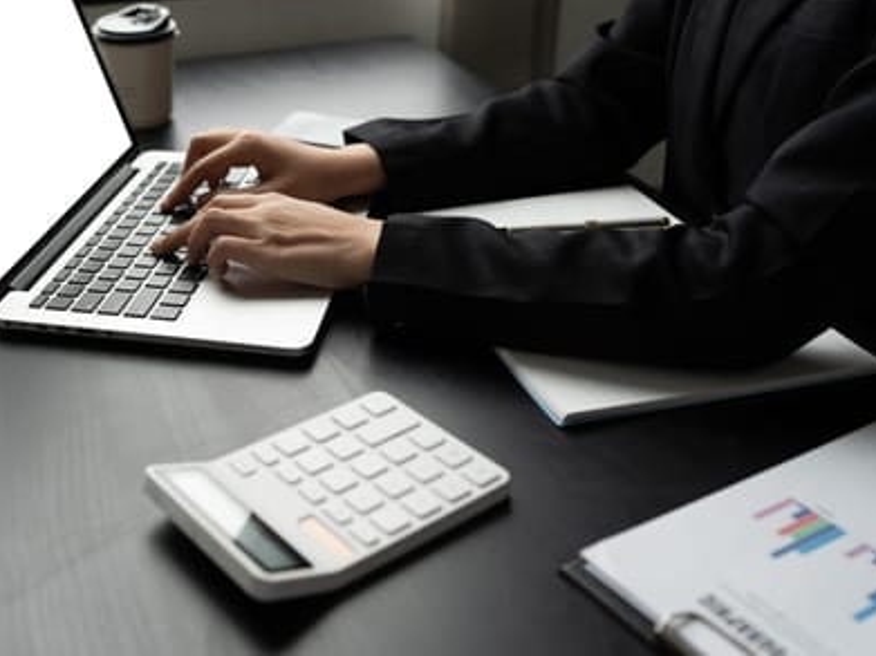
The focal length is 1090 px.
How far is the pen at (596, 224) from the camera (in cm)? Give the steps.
Edges: (502, 227), (672, 222)
True size across the view ≈ 14.4 cm
Size in the image = sqrt((672 - 502)^2 + (227 - 222)^2) = 170 px
Depth = focal length * true size / size in the image = 1090 * 14.4 / 170 = 92.3 cm
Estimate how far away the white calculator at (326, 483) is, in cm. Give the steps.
Edges: (195, 545), (480, 451)
True size across the view ≈ 16.4 cm
Size in the image = sqrt((480 - 195)^2 + (545 - 451)^2) = 300 px
Depth = focal length * true size / size in the image = 1090 * 16.4 / 300 = 59.6 cm
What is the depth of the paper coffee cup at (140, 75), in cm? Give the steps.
Edges: (122, 6), (168, 123)
True size across the view ≈ 13.9 cm
Size in the image = sqrt((168 - 122)^2 + (123 - 6)^2) = 126 px
Depth = focal length * true size / size in the image = 1090 * 13.9 / 126 = 120.2 cm
